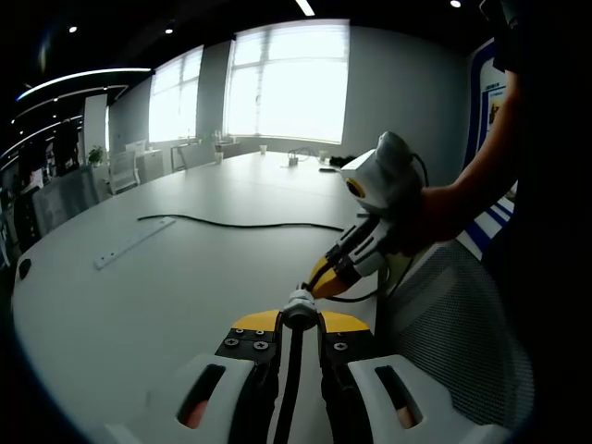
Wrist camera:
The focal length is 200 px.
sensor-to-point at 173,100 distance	2.95 metres
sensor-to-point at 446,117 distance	1.61 metres
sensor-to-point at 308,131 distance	2.51 metres
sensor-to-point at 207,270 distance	0.35 metres
